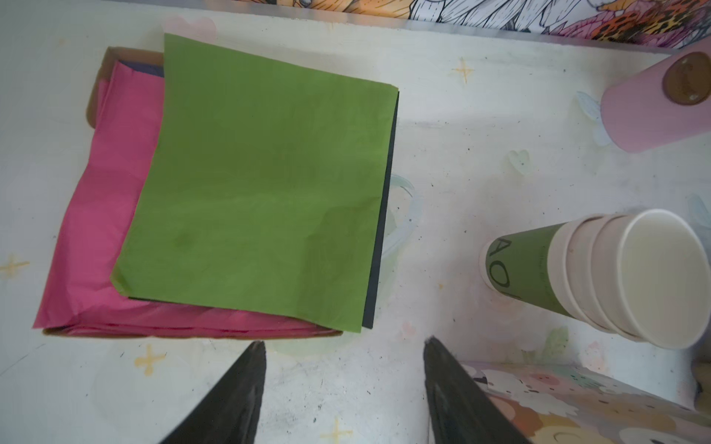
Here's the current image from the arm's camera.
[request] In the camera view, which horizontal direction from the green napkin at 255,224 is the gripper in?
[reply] right
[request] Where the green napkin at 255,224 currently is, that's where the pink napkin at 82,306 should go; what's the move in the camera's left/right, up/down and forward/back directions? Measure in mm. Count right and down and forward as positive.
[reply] 116, -55, 28
